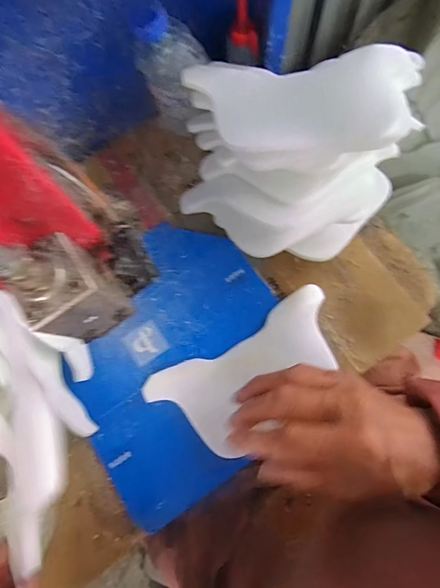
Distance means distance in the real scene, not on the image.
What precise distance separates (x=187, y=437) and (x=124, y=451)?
0.080 m

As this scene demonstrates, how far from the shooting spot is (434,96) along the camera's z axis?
78.9 centimetres

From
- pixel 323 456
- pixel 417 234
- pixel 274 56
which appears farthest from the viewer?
pixel 417 234

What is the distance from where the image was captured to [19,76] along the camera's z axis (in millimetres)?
379

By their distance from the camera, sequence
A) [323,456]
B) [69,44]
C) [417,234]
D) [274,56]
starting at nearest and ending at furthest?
[323,456]
[69,44]
[274,56]
[417,234]

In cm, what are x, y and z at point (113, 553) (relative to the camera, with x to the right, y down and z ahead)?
(-12.5, 30.5, 41.0)

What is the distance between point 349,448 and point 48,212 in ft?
0.695

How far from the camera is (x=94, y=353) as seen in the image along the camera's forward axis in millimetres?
452

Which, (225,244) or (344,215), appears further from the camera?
(225,244)

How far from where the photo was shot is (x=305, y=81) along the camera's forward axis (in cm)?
40.1

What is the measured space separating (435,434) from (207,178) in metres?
0.357

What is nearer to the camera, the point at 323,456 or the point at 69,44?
the point at 323,456

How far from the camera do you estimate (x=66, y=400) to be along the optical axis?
1.404ft

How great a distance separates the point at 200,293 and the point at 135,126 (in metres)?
0.284

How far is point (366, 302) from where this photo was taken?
18.47 inches

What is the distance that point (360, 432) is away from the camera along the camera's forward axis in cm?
21.7

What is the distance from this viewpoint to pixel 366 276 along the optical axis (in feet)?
1.563

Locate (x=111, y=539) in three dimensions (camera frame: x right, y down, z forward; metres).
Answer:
(-0.128, 0.290, 0.412)

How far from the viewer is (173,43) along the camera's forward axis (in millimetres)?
398

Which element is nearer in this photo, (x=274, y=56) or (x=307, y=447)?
(x=307, y=447)

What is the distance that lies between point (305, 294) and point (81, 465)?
1.160 ft

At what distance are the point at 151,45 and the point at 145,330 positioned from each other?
0.339 metres

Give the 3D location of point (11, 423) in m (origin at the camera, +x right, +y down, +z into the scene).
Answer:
(-0.238, 0.147, 0.398)
